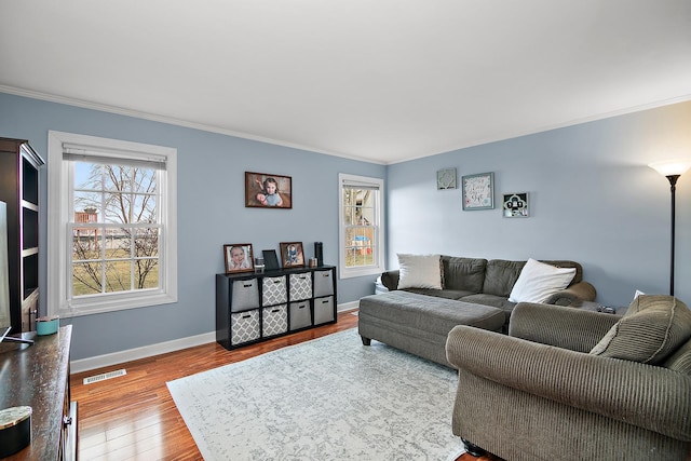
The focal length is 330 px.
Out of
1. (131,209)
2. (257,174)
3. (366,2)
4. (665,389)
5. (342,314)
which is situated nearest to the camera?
(665,389)

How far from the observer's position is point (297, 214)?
14.3ft

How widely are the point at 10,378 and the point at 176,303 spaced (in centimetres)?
205

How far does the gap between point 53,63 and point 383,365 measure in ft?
10.9

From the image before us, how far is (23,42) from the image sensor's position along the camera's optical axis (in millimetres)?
1950

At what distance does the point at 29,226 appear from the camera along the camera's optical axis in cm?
256

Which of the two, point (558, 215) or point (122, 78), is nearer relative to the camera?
point (122, 78)

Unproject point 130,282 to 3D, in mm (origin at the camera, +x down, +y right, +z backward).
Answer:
(508, -2109, -3219)

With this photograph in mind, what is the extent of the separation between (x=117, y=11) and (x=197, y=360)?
109 inches

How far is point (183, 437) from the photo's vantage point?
1.96 meters

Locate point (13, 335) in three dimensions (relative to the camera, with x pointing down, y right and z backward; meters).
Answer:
(0.60, -1.89, -1.87)

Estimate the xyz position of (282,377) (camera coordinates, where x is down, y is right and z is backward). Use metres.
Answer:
(1.21, -0.52, -2.72)

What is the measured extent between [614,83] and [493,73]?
105 cm

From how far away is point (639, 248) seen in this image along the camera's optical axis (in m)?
3.09

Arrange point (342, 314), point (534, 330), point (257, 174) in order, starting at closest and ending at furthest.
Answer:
point (534, 330)
point (257, 174)
point (342, 314)

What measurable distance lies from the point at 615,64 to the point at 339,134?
2528mm

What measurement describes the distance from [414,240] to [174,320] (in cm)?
336

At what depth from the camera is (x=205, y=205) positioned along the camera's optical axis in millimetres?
3564

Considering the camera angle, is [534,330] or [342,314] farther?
[342,314]

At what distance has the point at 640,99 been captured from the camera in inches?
115

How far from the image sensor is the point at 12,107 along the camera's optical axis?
8.52 feet

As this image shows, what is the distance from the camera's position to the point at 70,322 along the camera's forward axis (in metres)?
2.84

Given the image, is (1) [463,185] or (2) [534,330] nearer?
(2) [534,330]
